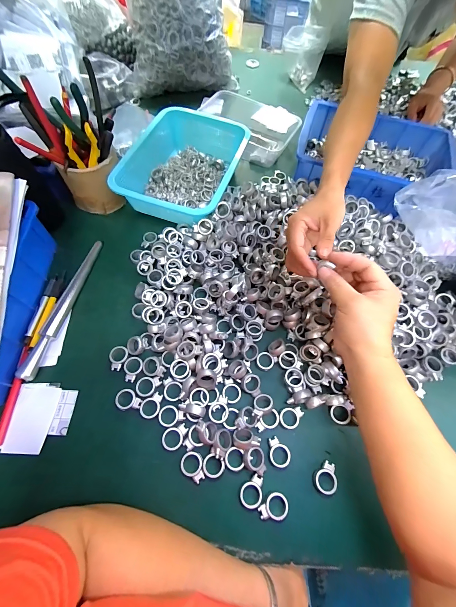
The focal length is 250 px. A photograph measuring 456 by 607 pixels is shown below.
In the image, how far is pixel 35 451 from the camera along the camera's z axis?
1.012 ft

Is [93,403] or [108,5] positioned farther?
[108,5]

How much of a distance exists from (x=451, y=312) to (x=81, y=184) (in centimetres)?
64.5

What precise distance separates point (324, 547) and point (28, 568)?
28.8 cm

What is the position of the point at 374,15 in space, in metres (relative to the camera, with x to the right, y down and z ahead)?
(0.235, -0.464, 0.408)

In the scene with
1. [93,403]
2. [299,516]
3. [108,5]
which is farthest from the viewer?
[108,5]

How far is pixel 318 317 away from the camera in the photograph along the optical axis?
36.6 centimetres

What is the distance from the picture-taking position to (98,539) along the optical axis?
8.92 inches

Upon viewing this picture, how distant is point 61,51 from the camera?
43.5cm

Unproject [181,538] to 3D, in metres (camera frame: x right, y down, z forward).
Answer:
(-0.048, 0.243, 0.262)

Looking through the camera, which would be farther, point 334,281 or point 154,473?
point 154,473

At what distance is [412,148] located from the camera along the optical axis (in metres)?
0.566

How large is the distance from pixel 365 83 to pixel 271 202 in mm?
220

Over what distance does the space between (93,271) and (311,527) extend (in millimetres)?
478

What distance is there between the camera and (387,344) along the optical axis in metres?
0.250

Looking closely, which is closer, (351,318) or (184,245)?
(351,318)

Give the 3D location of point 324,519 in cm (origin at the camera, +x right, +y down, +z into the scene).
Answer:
(11.2, 25.3, 29.6)

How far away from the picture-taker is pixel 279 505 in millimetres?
295

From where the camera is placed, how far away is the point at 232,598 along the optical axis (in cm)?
23.2

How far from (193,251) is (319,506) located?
0.389 m

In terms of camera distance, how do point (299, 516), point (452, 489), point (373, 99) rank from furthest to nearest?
point (373, 99) > point (299, 516) > point (452, 489)

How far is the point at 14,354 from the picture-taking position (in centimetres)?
34.8

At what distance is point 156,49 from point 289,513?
0.883 m
